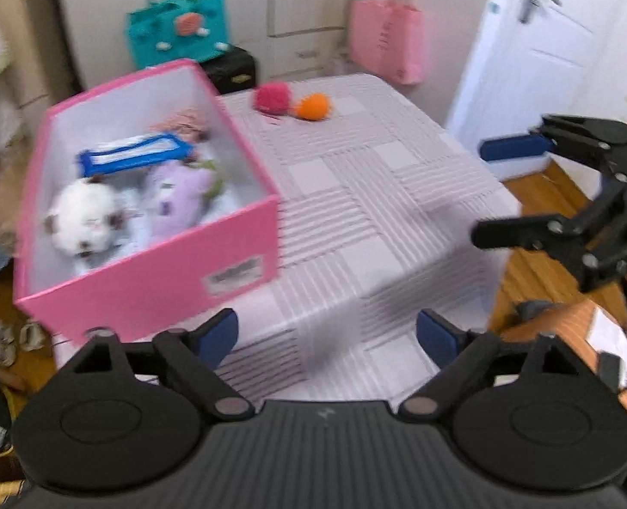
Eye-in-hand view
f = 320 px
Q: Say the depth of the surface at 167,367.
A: about 8.1 cm
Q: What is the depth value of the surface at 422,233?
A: about 34.7 cm
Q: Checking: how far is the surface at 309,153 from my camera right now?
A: about 41.0 cm
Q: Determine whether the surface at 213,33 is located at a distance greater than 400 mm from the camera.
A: yes
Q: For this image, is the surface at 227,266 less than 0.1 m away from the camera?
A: no
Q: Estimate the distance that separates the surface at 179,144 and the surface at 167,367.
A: about 30.6 cm
